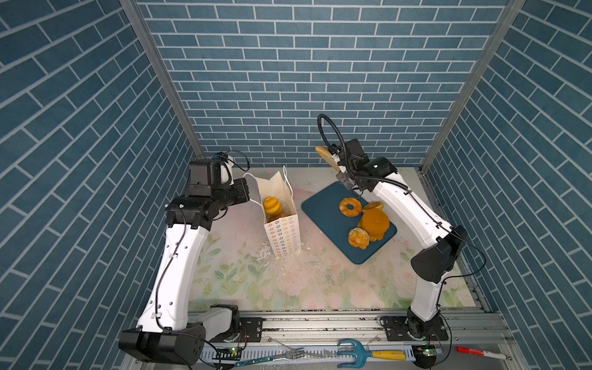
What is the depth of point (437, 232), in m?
0.48
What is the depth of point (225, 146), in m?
1.18
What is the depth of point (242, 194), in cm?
61.7
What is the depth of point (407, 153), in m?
1.21
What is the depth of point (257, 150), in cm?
119.5
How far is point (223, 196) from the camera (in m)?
0.56
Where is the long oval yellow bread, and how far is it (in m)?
(273, 208), 0.897 m
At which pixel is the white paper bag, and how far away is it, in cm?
(281, 218), 72.4 cm
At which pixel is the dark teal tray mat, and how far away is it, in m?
(323, 207), 1.069 m
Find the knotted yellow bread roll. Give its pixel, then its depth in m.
(358, 237), 0.893 m
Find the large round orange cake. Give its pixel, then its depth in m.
(376, 222), 0.923 m
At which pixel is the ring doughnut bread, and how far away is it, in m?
(358, 207), 1.047 m
